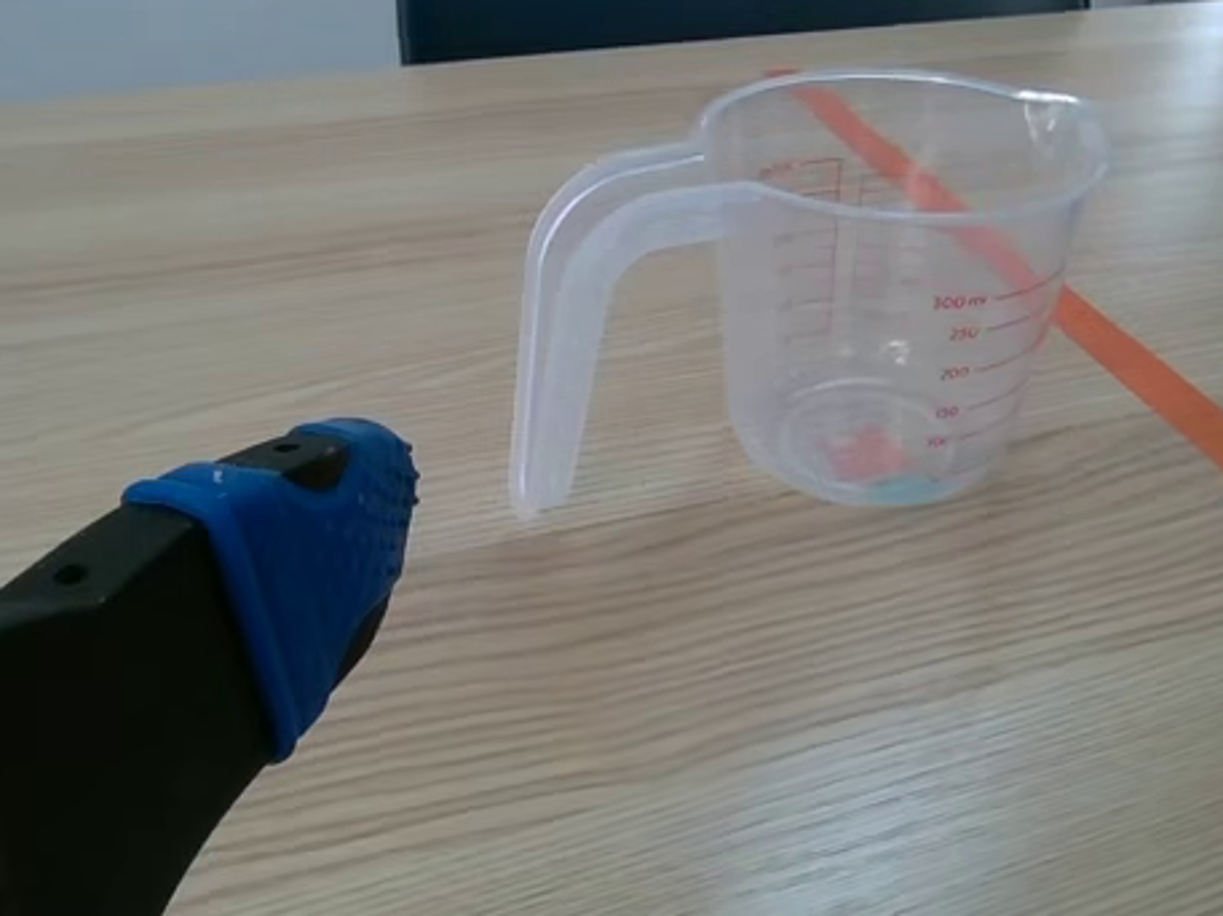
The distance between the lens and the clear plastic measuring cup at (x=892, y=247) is 211mm.
